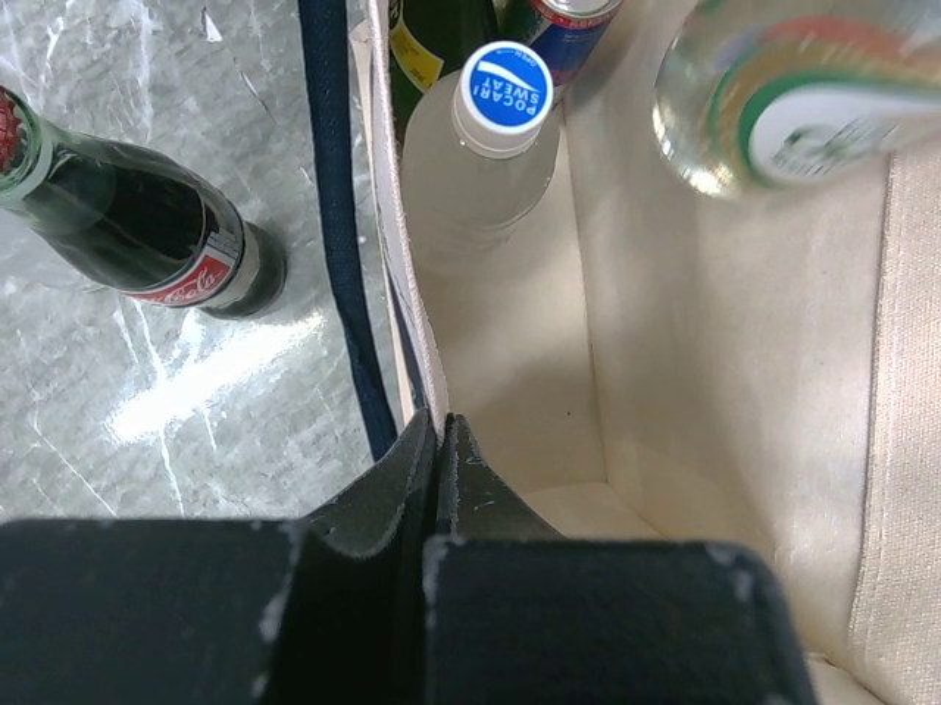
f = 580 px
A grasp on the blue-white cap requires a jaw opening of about 3 centimetres.
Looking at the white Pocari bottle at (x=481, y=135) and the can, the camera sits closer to the white Pocari bottle.
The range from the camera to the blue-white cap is 18 centimetres.
